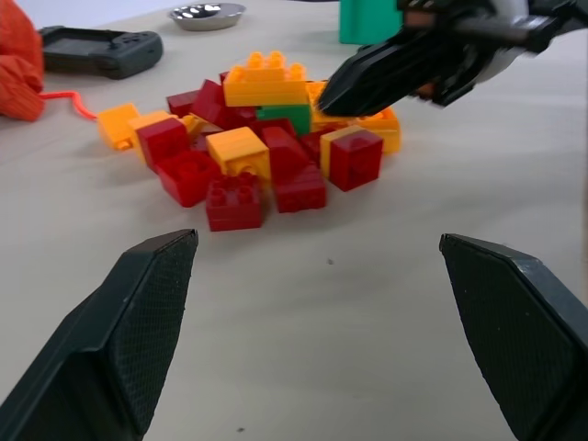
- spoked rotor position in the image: not in frame
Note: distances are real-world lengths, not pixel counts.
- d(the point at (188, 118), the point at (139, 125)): 4 centimeters
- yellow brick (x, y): (267, 83)
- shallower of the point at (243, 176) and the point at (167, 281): the point at (167, 281)
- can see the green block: yes
